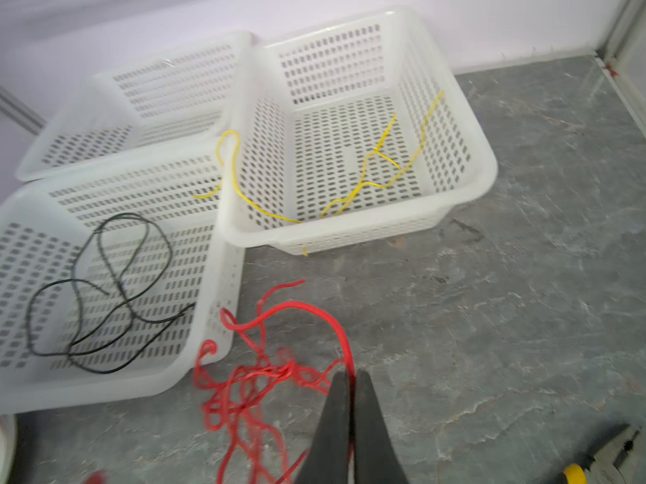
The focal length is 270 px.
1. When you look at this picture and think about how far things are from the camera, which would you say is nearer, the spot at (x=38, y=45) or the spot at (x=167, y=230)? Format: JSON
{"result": "spot at (x=167, y=230)"}
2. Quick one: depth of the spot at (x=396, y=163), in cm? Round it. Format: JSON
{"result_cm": 38}
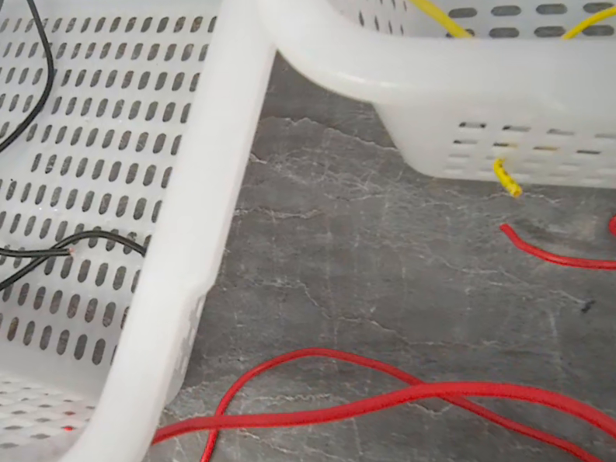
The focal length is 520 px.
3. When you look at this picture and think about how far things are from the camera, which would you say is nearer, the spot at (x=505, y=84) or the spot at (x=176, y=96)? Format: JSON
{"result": "spot at (x=505, y=84)"}
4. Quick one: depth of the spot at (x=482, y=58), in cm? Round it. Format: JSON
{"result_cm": 11}
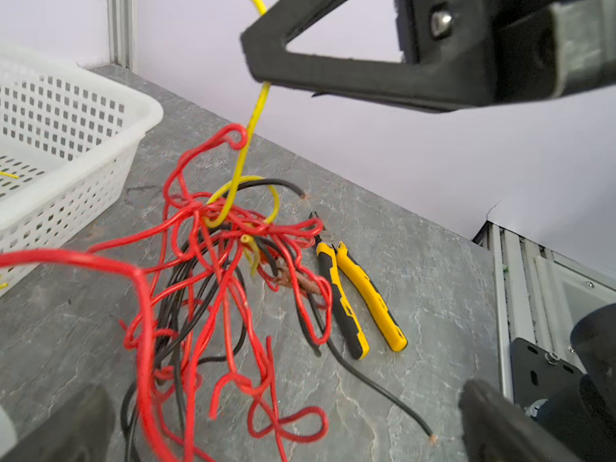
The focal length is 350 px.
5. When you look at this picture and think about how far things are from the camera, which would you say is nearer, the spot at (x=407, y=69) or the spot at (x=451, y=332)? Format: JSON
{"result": "spot at (x=407, y=69)"}
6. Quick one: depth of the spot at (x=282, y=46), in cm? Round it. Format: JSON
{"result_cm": 11}
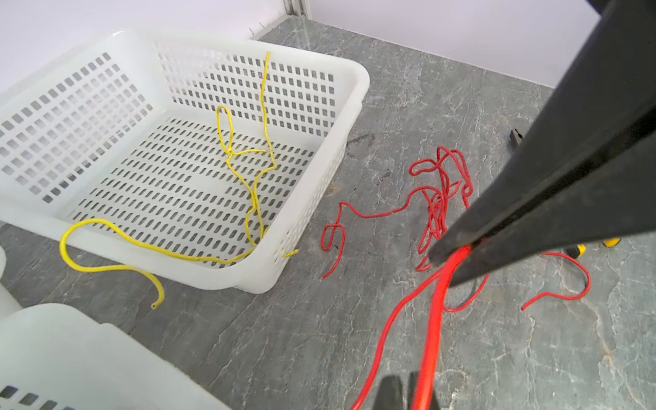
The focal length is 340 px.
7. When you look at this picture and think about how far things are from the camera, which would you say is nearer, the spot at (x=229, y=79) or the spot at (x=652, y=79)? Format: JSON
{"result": "spot at (x=652, y=79)"}
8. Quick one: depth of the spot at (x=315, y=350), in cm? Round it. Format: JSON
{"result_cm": 31}
